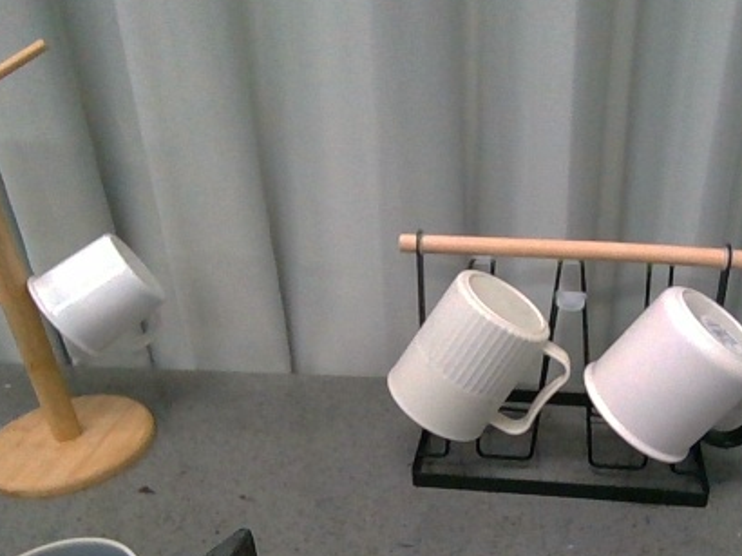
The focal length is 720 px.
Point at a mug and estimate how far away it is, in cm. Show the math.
Position in the image: (453, 379)
Edge pixels: (438, 433), (530, 301)
Size in pixels = √((530 − 438)² + (433 − 301)²) = 161 px
True size ≈ 11.4 cm
Distance from the camera = focal length × true size / size in pixels = 720 × 11.4 / 161 = 51.0 cm
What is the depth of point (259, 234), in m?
0.639
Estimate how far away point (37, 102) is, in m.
0.568
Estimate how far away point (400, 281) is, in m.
0.635
